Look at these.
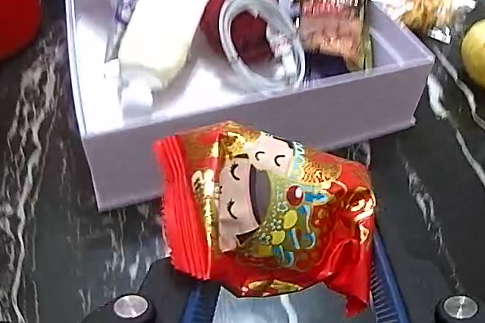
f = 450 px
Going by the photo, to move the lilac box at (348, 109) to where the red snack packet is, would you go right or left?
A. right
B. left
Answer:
B
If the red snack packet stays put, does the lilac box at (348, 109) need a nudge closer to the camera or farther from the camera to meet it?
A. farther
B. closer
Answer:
B
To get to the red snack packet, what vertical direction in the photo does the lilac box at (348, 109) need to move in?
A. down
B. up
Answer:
A
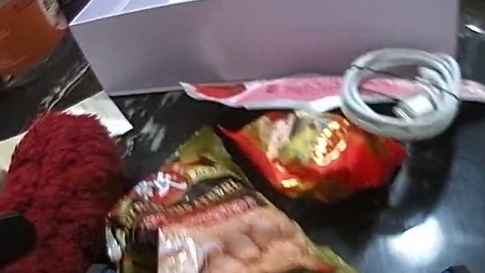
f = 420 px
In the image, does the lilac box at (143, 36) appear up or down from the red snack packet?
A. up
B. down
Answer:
A
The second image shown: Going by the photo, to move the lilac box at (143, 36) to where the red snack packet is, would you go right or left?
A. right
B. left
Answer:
A
